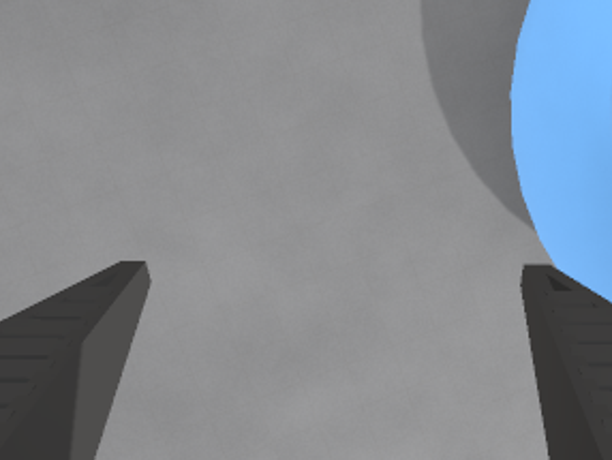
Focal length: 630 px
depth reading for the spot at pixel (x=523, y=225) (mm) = 182
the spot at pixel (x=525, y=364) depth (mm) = 188
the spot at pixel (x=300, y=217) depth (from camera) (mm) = 180
